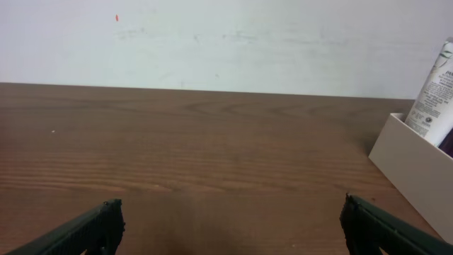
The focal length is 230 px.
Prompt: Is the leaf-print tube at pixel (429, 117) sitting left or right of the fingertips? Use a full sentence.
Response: Relative to the end effector, the leaf-print tube at pixel (429, 117) falls on the right.

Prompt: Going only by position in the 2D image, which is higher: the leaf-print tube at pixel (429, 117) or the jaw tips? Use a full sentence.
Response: In the 2D image, the leaf-print tube at pixel (429, 117) appears higher than the jaw tips.

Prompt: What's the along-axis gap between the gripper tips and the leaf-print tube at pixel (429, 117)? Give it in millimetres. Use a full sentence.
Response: The axial distance from the jaws to the leaf-print tube at pixel (429, 117) is 216mm.

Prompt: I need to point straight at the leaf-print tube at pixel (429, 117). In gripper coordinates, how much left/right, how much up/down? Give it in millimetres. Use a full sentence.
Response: It's 277mm to the right and 52mm down in the gripper's frame.

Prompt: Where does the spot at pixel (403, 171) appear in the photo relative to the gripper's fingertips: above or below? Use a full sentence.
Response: The spot at pixel (403, 171) appears above the gripper's fingertips in the photo.

